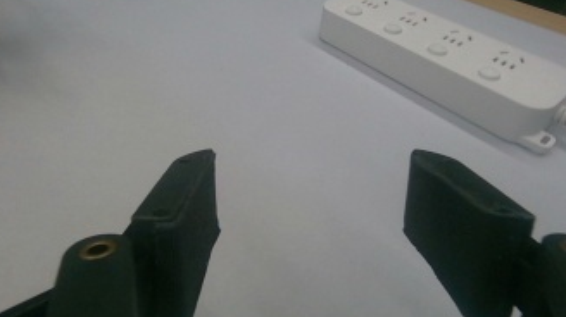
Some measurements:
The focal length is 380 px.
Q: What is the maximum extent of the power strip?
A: Around 18.8 cm.
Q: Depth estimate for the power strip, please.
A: Around 24.9 cm.
